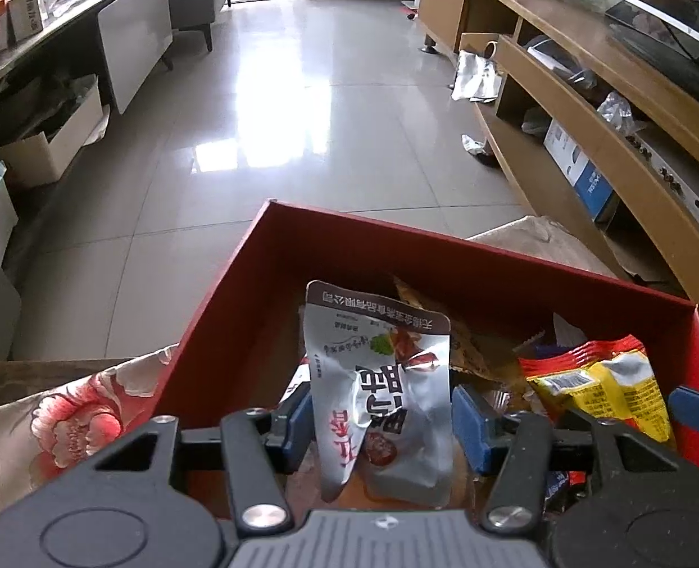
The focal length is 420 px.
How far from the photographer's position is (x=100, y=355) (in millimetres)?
547

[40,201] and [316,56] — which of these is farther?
[316,56]

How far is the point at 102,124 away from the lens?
2.402ft

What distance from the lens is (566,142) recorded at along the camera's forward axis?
25.33 inches

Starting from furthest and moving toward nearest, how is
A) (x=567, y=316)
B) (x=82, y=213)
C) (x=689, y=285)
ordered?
(x=82, y=213)
(x=689, y=285)
(x=567, y=316)

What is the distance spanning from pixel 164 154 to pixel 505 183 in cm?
78.0

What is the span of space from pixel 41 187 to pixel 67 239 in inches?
5.18

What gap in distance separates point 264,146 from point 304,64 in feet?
1.762

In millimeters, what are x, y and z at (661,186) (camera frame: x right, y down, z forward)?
(327, -107, 345)

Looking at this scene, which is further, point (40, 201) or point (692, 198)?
point (40, 201)

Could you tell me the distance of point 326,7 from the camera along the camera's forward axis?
5.975ft

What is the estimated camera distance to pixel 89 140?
691 millimetres

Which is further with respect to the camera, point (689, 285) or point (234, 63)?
point (234, 63)

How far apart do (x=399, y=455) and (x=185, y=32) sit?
1.960 metres

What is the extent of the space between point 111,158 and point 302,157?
1.583 feet

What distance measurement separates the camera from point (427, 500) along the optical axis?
0.448ft

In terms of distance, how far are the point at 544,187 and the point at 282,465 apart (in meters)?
0.674

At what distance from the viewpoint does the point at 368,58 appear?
131.2 cm

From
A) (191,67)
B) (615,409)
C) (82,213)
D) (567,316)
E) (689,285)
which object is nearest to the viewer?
(615,409)

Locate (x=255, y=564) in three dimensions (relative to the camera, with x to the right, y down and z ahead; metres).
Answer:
(-0.014, 0.039, 0.048)

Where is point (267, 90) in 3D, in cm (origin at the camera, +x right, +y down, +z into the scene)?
(-24.5, -55.7, 110.6)

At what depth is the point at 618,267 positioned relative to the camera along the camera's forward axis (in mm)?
523

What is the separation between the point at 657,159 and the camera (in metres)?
0.377
